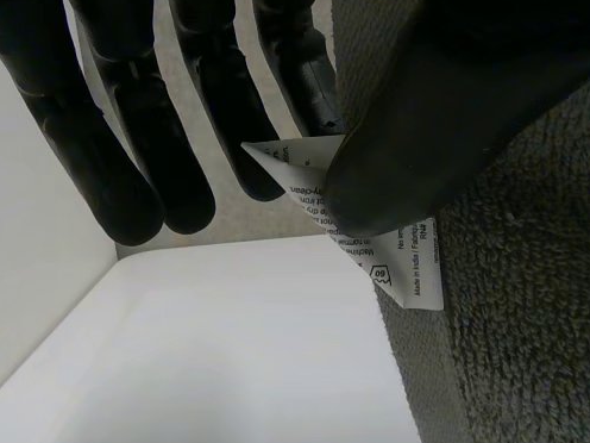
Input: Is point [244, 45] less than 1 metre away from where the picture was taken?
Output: Yes
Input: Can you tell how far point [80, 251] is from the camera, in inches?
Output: 20.7 inches
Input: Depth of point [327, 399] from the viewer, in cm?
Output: 31.2 centimetres
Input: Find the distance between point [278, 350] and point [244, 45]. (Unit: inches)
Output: 15.5 inches
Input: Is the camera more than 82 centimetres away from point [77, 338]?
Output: No
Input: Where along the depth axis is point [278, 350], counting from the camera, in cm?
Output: 37.3 centimetres
